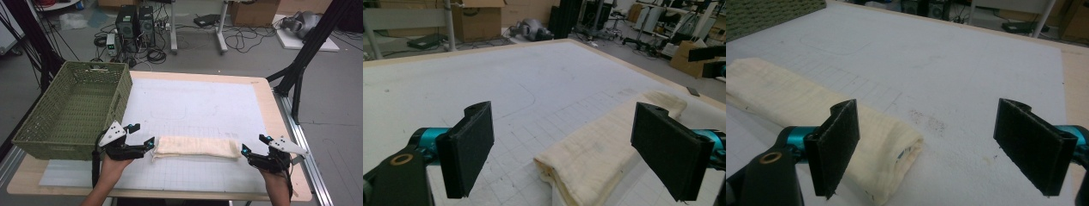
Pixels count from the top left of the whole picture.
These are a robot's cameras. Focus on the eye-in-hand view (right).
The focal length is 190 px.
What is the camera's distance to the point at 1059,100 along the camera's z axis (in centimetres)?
24.5

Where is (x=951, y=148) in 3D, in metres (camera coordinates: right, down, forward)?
(0.046, 0.047, 0.194)

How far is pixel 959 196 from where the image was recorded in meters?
0.159

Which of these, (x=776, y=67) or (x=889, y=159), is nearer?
(x=889, y=159)

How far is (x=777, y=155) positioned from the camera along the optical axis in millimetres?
66

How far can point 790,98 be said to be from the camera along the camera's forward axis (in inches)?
8.69

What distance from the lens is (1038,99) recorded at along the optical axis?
9.75 inches

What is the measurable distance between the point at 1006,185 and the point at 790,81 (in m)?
0.275

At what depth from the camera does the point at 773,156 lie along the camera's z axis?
0.066 metres

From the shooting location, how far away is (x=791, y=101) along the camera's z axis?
21.6 cm

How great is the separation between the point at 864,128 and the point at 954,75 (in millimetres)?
165

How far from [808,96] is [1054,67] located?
37.3cm

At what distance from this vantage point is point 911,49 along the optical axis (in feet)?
1.142

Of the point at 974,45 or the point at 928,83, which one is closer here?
the point at 928,83

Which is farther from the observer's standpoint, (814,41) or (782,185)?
(814,41)

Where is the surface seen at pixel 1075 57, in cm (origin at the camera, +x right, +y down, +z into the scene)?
(30.0, -8.0, 33.0)

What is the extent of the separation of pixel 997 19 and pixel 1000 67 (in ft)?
7.888

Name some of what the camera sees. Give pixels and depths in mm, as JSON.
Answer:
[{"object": "cloth", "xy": [811, 106], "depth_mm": 210}]
